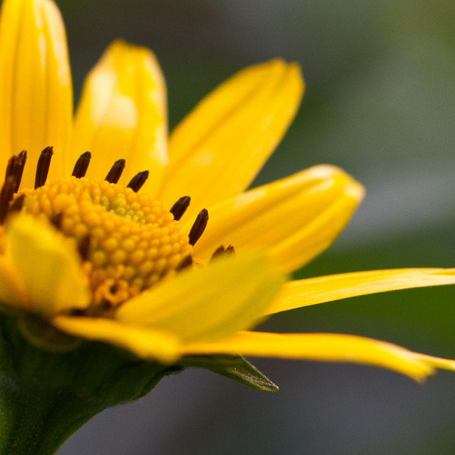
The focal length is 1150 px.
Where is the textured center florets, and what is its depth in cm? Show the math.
Pixel: (112, 234)
Opposite edges: (39, 187), (173, 272)
Apparent size = √((173 - 39)² + (272 - 187)²) = 159 px
Physical size ≈ 1.3 cm
Depth = focal length · physical size / apparent size = 1150 · 1.3 / 159 = 9.4 cm
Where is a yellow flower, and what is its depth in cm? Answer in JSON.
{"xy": [73, 178], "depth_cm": 10.5}
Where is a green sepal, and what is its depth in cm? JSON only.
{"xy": [233, 370], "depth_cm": 8.9}
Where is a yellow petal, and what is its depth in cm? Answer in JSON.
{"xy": [331, 352], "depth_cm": 7.7}
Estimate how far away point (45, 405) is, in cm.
9.2
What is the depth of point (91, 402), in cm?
9.1
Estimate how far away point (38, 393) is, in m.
0.091
